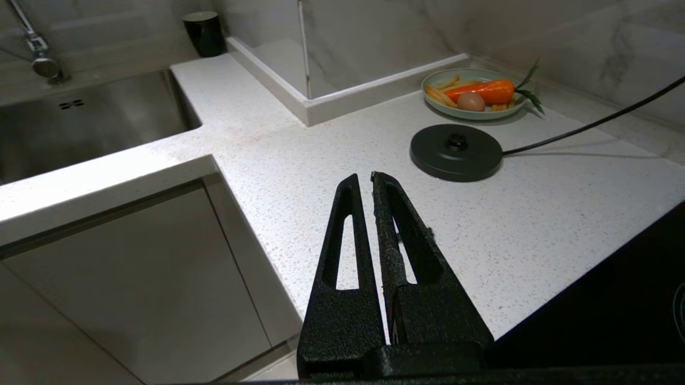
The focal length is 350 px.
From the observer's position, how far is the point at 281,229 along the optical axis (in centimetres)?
43.4

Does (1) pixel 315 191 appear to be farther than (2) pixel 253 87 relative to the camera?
No

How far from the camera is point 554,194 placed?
1.514ft

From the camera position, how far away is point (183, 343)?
0.82 m

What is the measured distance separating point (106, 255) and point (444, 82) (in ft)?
2.32

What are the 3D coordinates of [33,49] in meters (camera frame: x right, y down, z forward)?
(-0.689, -0.320, 0.760)

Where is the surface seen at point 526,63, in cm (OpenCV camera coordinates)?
(35.2, -25.2, 66.1)

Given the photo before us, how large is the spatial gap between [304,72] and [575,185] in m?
0.45

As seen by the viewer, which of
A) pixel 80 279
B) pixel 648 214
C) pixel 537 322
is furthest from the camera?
pixel 80 279

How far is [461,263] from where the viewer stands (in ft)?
1.26

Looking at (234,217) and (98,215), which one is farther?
(234,217)

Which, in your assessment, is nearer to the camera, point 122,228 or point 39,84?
point 122,228

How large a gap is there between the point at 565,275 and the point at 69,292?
750 mm

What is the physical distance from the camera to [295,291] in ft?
1.20

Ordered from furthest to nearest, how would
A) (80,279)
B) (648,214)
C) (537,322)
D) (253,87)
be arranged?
(253,87)
(80,279)
(648,214)
(537,322)

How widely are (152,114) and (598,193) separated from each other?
100.1cm

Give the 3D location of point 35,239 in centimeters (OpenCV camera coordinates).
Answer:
(-46.4, 6.9, 51.2)

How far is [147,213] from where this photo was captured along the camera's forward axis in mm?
582

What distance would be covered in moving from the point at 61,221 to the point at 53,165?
496mm

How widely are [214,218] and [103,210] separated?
0.597ft

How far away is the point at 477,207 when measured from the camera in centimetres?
44.8

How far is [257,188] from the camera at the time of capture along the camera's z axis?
497mm

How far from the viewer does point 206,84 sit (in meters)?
0.78
